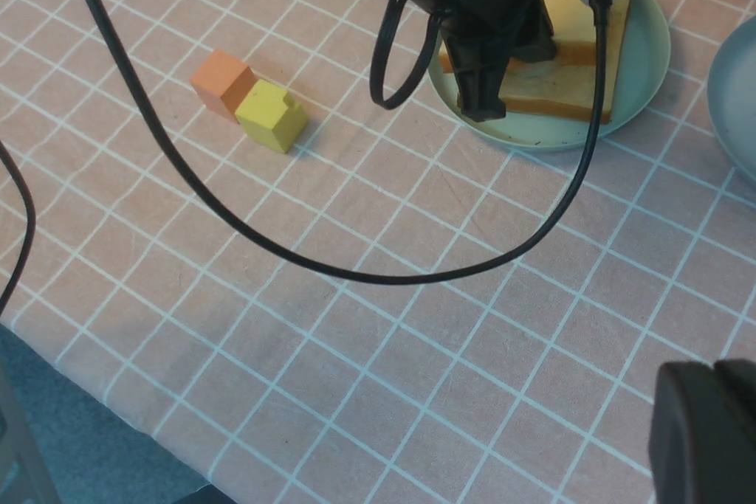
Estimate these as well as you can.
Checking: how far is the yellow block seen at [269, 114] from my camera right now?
50.2 centimetres.

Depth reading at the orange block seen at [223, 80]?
51.6 centimetres.

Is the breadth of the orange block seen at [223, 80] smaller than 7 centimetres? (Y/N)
Y.

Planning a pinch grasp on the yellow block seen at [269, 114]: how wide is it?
4.8 centimetres.

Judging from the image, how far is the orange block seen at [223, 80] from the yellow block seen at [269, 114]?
5.0 centimetres.

